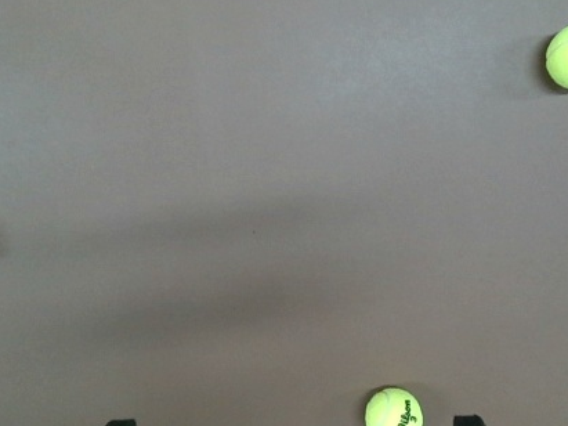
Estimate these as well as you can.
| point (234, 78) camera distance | 60.4 cm |
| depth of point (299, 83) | 59.8 cm |
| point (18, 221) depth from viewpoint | 65.4 cm |
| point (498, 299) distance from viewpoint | 62.0 cm |
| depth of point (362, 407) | 65.8 cm |
